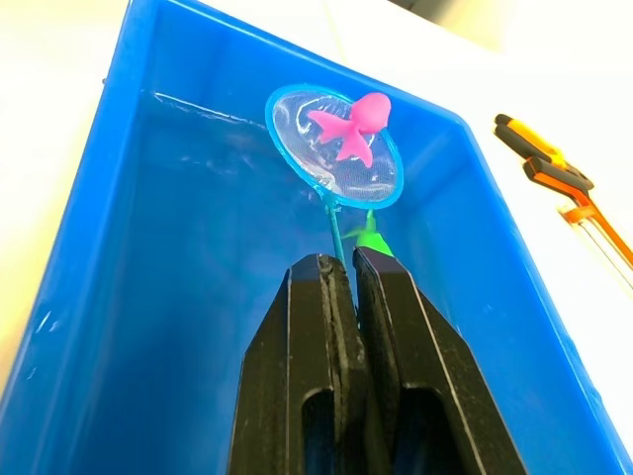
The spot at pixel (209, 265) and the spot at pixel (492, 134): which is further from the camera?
The spot at pixel (492, 134).
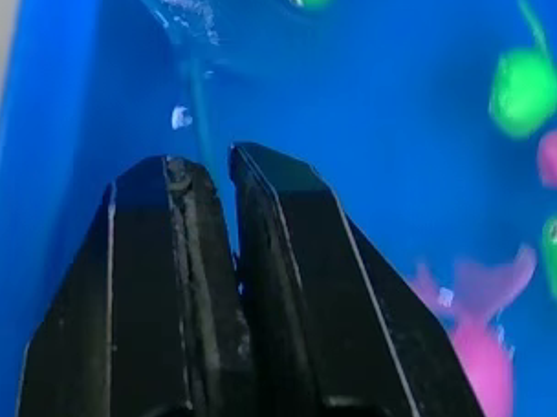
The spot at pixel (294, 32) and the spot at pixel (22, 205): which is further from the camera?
The spot at pixel (294, 32).
